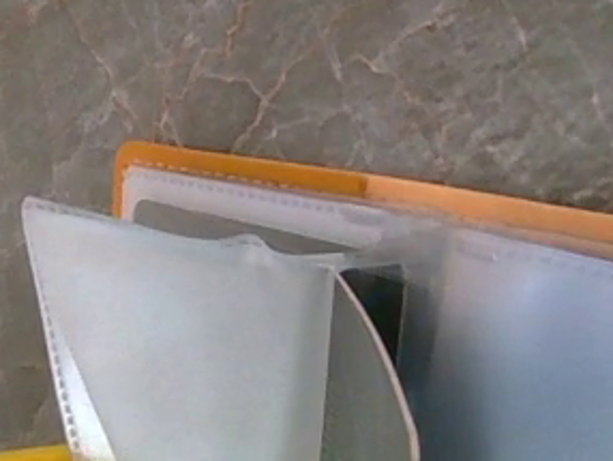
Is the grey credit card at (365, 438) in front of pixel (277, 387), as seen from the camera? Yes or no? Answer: Yes.
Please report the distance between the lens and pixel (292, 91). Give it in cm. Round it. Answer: ~13 centimeters.
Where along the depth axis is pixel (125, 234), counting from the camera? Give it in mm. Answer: ~135 millimeters.
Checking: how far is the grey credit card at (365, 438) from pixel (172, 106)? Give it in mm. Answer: ~78 millimeters.
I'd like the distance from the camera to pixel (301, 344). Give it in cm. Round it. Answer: ~12 centimeters.
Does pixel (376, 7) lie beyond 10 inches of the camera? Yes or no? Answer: No.
